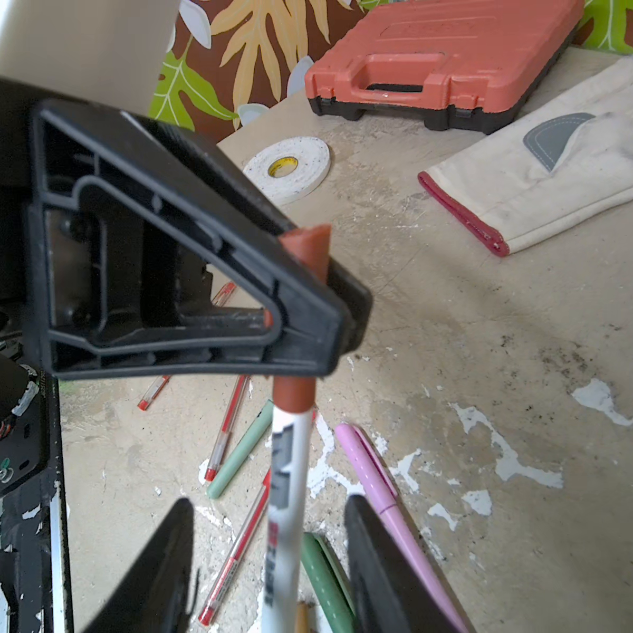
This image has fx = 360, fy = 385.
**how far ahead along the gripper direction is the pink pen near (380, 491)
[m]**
That'd be 0.094 m.

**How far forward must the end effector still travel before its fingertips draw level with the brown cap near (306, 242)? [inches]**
About 0.6 in, forward only.

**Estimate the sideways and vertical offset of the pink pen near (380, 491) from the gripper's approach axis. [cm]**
Move 7.3 cm right and 10.7 cm down.

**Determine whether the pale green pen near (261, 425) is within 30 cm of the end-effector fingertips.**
yes

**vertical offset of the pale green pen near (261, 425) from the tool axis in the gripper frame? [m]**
It's 0.110 m down in the gripper's frame.

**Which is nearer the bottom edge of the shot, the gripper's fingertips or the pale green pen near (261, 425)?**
The gripper's fingertips are closer to the bottom edge than the pale green pen near (261, 425).

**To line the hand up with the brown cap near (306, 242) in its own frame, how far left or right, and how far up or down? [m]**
Shift 0.009 m right and 0.066 m up.

